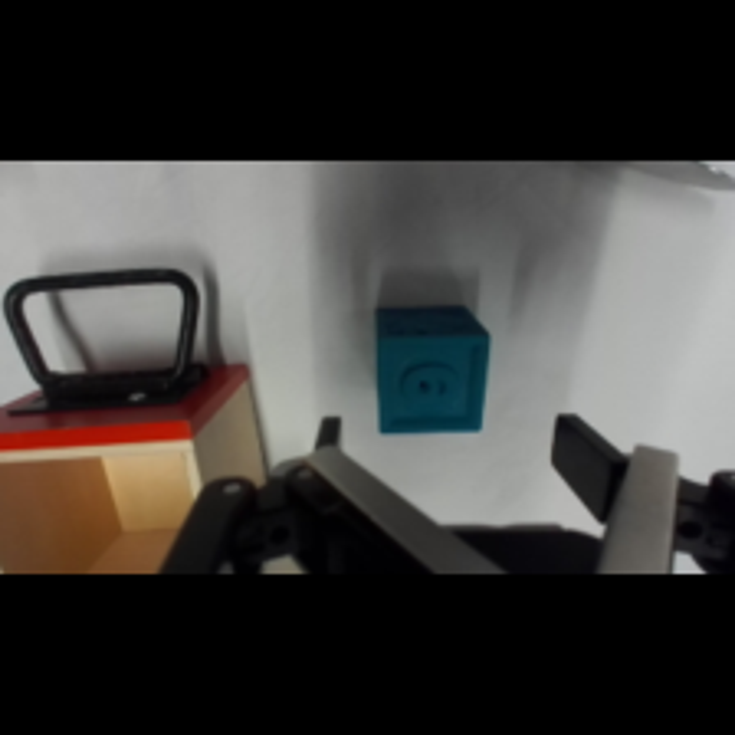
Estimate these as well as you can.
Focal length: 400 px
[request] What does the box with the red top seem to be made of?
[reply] Wood, painted red on top
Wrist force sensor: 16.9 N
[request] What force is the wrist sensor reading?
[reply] The wrist force sensor reads 16.9 N.
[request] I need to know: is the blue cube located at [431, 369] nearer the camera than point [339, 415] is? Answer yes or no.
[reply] Yes.
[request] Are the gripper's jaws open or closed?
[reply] They are open
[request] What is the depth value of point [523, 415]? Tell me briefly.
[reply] Depth: 25.6 cm.
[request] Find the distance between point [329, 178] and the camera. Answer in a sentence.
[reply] It's 20.5 cm away.
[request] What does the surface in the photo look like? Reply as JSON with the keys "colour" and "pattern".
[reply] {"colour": "white", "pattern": "plain"}
